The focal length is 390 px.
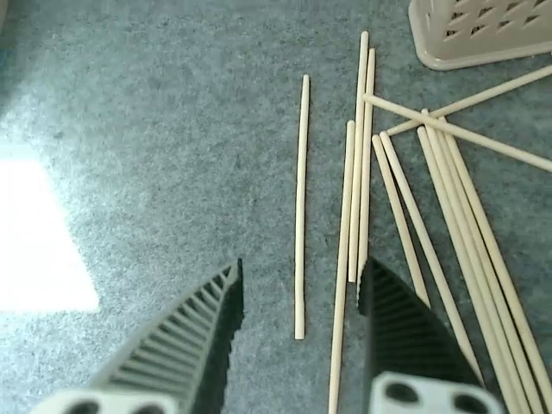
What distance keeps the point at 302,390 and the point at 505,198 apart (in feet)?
0.567

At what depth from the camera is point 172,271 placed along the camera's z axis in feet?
0.905

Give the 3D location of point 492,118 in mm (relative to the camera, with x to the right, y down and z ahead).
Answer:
(146, -59, 262)

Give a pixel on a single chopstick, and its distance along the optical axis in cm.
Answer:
[300, 190], 27.0 cm

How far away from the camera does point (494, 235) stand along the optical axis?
24.0 centimetres

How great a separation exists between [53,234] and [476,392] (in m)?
0.311

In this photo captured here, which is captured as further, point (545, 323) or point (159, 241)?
point (159, 241)

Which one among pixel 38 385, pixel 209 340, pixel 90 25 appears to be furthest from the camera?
pixel 90 25

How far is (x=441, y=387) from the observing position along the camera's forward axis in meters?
0.074

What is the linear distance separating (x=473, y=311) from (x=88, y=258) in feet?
0.866

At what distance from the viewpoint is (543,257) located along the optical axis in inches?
9.10

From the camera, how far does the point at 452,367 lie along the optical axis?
8.3 centimetres

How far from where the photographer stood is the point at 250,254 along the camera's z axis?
26.7 centimetres

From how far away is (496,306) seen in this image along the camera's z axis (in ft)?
0.740

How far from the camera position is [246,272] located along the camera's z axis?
0.265 m

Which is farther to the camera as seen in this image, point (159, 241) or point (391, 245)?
point (159, 241)

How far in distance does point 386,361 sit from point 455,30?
0.766 feet

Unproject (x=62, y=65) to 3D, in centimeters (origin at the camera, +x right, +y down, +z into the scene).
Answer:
(-19.4, -12.9, 35.7)
